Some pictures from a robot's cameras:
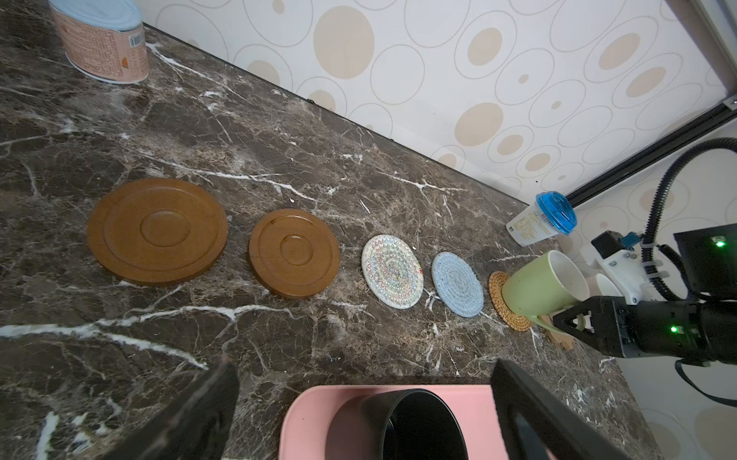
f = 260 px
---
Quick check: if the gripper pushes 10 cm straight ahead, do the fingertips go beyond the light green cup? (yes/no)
no
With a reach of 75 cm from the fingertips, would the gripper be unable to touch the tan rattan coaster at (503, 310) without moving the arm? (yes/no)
no
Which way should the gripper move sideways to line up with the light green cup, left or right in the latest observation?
right
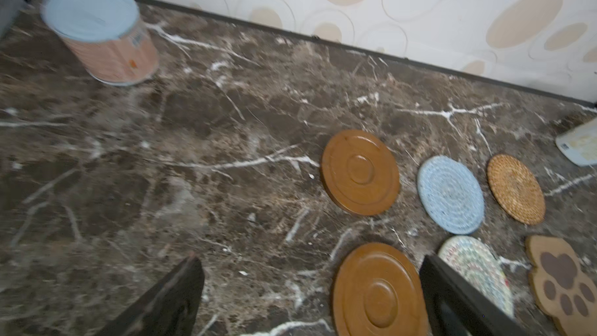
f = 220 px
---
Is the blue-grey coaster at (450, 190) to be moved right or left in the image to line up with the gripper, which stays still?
left
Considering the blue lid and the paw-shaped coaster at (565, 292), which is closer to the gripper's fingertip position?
the blue lid
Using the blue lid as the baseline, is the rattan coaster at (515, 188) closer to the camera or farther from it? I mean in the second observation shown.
farther
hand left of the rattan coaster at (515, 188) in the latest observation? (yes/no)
yes
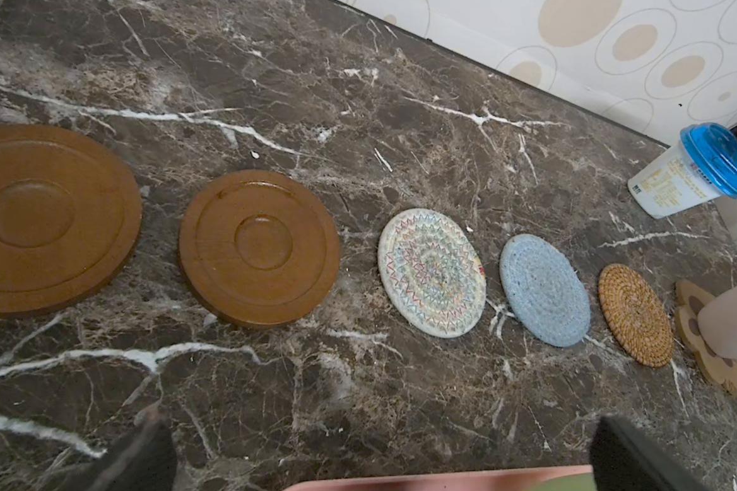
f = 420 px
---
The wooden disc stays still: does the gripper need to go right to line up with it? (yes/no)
no
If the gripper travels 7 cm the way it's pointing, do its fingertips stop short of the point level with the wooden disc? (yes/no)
yes
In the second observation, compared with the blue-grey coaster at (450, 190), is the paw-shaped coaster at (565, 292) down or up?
down
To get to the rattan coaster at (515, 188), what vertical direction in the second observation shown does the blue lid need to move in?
down
